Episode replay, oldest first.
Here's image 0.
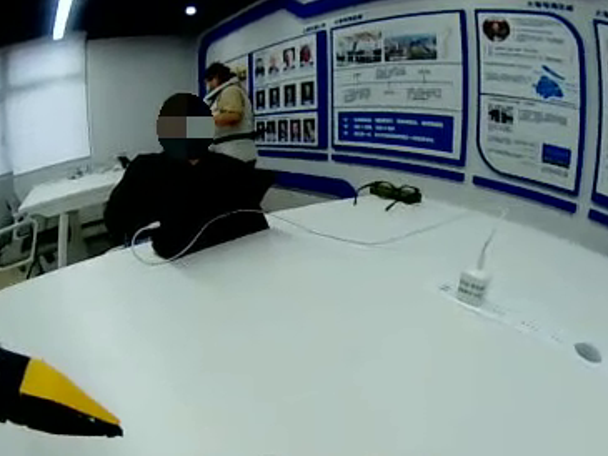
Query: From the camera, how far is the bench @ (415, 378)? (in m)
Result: I'd say 0.27 metres.
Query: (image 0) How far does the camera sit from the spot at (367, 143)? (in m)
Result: 2.70 metres from the camera.
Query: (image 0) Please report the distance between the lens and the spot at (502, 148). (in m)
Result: About 1.87 metres from the camera.
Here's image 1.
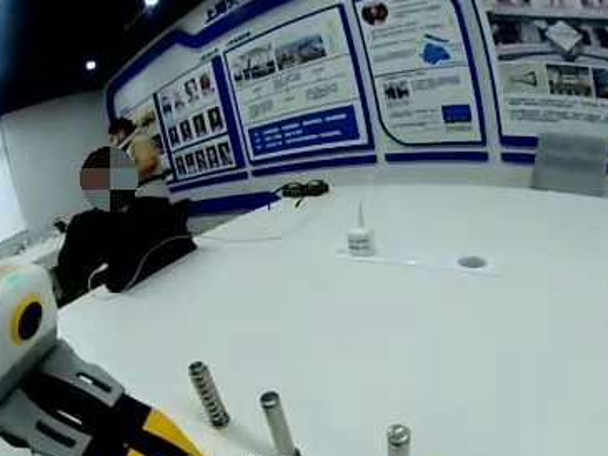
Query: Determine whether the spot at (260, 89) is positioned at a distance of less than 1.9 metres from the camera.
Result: no
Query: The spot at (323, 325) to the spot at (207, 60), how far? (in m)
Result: It's about 3.22 metres.
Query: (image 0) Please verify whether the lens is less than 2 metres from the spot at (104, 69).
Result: no
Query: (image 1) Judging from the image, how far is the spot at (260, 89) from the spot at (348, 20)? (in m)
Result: Somewhere around 0.96 metres.
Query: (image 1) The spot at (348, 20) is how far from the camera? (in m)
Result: The depth is 2.09 metres.
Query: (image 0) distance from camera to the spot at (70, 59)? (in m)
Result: The camera is 3.38 metres from the spot at (70, 59).
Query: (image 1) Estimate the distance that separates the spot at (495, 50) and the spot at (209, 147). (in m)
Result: roughly 2.65 metres
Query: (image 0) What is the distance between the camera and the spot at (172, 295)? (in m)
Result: Roughly 0.42 metres from the viewpoint.
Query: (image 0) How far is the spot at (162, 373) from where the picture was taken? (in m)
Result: Roughly 0.27 metres.
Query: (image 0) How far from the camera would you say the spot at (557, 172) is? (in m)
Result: 1.62 metres or so.
